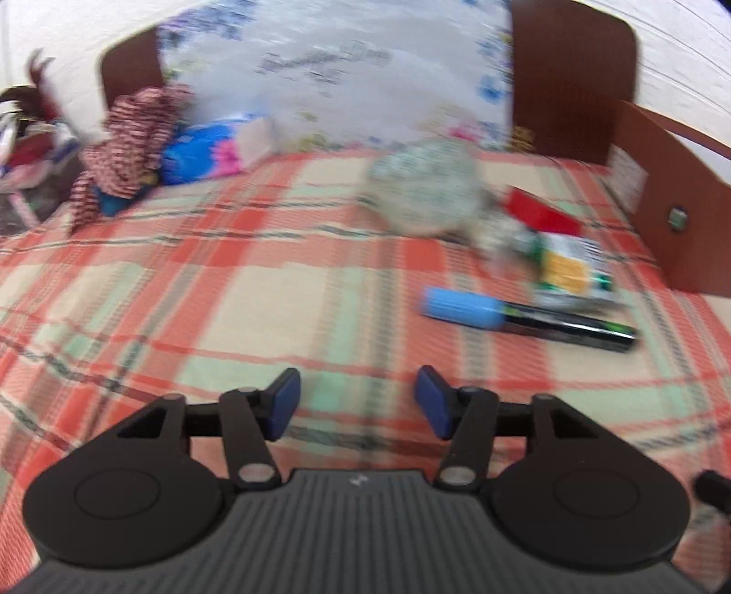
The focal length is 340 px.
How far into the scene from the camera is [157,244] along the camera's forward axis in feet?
0.90

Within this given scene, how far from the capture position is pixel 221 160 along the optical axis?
14.31 inches

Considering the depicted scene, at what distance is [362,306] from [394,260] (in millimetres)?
47

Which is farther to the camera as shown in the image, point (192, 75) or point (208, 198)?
point (192, 75)

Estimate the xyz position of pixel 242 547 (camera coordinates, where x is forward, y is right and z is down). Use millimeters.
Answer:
(41, -18, 40)

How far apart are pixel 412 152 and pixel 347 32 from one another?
0.704 feet

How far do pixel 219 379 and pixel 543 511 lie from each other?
0.525ft

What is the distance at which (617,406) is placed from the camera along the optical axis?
0.13 meters

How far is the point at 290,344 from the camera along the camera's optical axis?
18.1cm

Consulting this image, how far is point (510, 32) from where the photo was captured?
0.29 meters

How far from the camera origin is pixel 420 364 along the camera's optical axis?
0.17 m

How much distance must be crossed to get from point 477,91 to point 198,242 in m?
0.36

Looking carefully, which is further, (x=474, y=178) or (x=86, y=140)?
(x=86, y=140)

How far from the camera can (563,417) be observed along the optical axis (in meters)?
0.07

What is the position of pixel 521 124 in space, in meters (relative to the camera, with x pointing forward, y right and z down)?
(0.368, 0.216, -0.223)

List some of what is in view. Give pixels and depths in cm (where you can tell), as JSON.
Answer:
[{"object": "patterned tape roll", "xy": [425, 188], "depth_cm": 21.4}, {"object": "striped cloth", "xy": [133, 137], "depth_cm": 31.5}, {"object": "brown box", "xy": [676, 206]}, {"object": "blue tissue pack", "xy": [215, 151], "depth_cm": 35.6}, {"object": "snack packet", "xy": [571, 274], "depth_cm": 17.4}, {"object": "red tape roll", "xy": [539, 213], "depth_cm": 21.5}]

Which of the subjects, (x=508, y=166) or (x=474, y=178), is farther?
(x=508, y=166)

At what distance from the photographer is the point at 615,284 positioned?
0.20 m
